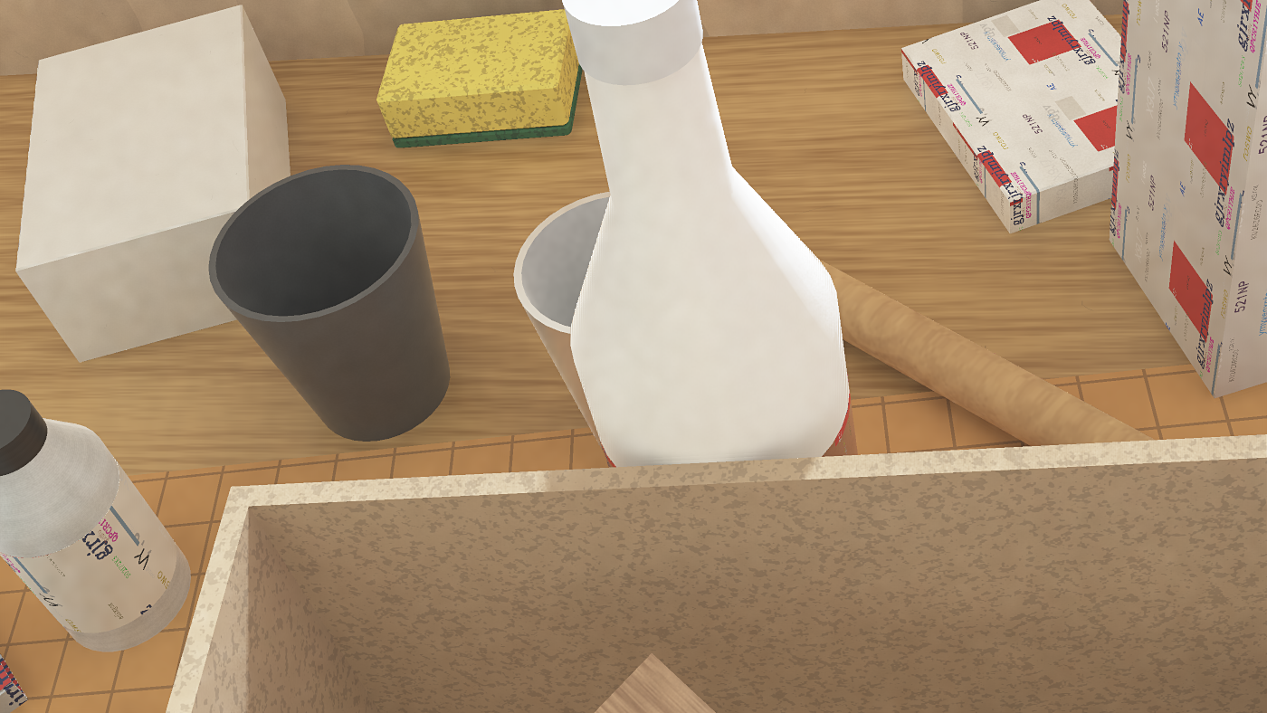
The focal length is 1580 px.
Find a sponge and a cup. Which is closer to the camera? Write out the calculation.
Sponge: at (481, 80), depth ≈ 77.9 cm
Cup: at (324, 262), depth ≈ 68.9 cm
Comparison: 68.9 < 77.9
Closer: cup
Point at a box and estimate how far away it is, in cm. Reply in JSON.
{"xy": [1026, 106], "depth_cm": 71.5}
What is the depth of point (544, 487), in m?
0.43
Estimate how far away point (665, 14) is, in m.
0.35
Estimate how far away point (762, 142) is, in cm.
76.2
